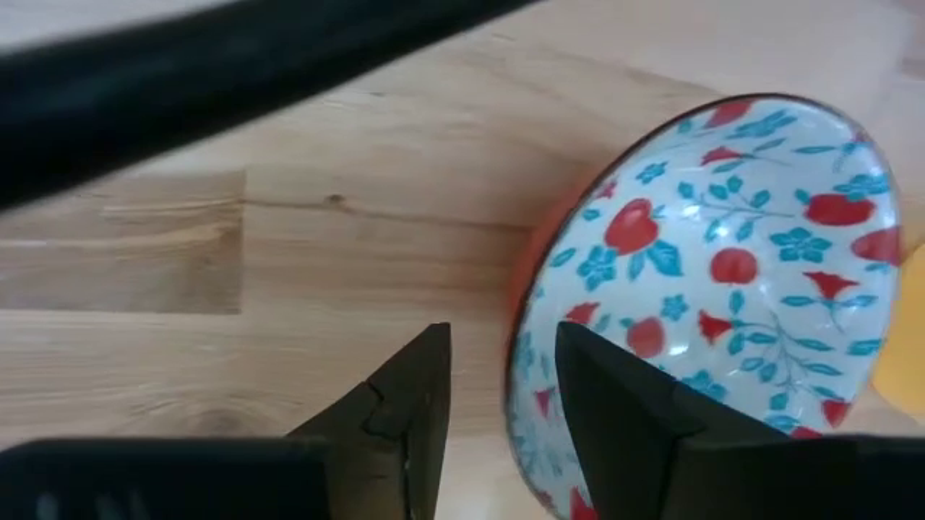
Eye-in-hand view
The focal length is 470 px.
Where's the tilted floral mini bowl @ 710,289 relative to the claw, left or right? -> right
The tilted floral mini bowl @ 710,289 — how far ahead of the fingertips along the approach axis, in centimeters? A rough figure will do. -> 5
